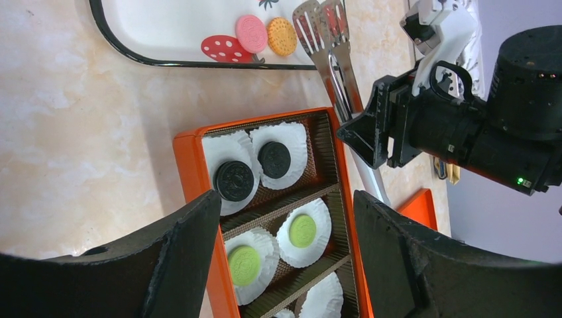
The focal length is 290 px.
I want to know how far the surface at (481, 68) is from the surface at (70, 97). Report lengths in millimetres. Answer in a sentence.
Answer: The vector from the surface at (481, 68) to the surface at (70, 97) has a length of 821 millimeters.
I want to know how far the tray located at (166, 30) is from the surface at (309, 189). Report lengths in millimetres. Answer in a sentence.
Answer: The vector from the tray located at (166, 30) to the surface at (309, 189) has a length of 248 millimeters.
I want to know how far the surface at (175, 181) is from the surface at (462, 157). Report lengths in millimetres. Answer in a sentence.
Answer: The vector from the surface at (175, 181) to the surface at (462, 157) has a length of 271 millimeters.
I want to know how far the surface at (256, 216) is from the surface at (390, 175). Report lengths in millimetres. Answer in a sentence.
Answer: The vector from the surface at (256, 216) to the surface at (390, 175) has a length of 358 millimeters.
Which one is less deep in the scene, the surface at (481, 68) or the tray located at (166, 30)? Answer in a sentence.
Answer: Measured from the camera, the closer of the surface at (481, 68) and the tray located at (166, 30) is the tray located at (166, 30).
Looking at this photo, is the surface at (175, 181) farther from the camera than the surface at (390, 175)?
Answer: No.
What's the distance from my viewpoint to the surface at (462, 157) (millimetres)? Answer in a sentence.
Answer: The surface at (462, 157) appears at a camera distance of 245 millimeters.
